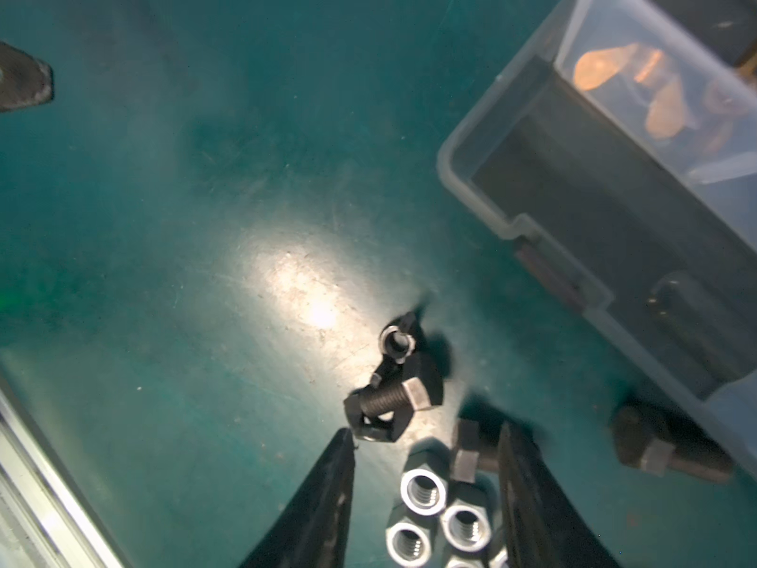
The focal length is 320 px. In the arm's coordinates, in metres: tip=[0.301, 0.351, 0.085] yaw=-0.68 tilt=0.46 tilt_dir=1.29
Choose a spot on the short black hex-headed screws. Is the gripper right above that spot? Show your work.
Short black hex-headed screws: at (392, 398)
Spot straight below the gripper: (448, 375)
Offset right in the image ≈ -0.026 m
Offset up in the image ≈ -0.007 m
Image right, in the arm's axes = (cos(yaw), sin(yaw)) = (cos(-0.68), sin(-0.68)) = (0.778, -0.629)
Image up, in the arm's axes = (-sin(yaw), cos(yaw)) = (0.629, 0.778)
Move = offset right × image right + offset up × image up = -0.026 × (0.778, -0.629) + (-0.007) × (0.629, 0.778) = (-0.025, 0.011) m
Goal = tip + move = (0.301, 0.351) + (-0.025, 0.011) = (0.276, 0.362) m
Length of the move = √((-0.025)² + 0.011²) = 0.027 m
Lined up (within 0.02 m)? 0.027 ≥ 0.02, so no
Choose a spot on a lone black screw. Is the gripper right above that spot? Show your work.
Lone black screw: at (650, 453)
Spot straight below the gripper: (448, 375)
Offset right in the image ≈ 0.083 m
Offset up in the image ≈ -0.017 m
Image right, in the arm's axes = (cos(yaw), sin(yaw)) = (cos(-0.68), sin(-0.68)) = (0.778, -0.629)
Image up, in the arm's axes = (-sin(yaw), cos(yaw)) = (0.629, 0.778)
Move = offset right × image right + offset up × image up = 0.083 × (0.778, -0.629) + (-0.017) × (0.629, 0.778) = (0.054, -0.065) m
Goal = tip + move = (0.301, 0.351) + (0.054, -0.065) = (0.355, 0.286) m
Length of the move = √(0.054² + (-0.065)²) = 0.085 m
Lined up (within 0.02 m)? 0.085 ≥ 0.02, so no
